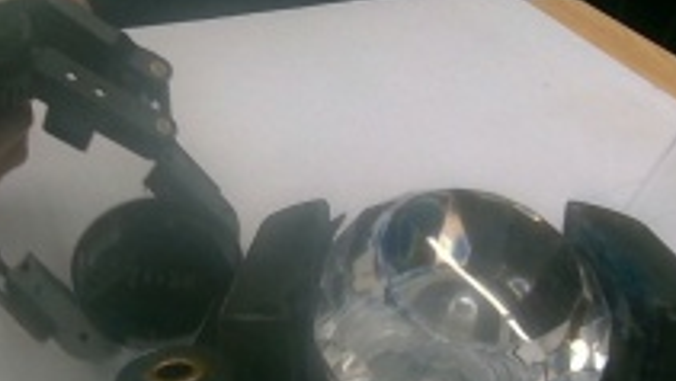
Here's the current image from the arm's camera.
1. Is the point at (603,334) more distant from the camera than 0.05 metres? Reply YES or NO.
YES
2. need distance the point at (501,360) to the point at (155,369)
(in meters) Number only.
0.038
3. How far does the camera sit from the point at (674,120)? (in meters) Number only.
0.463
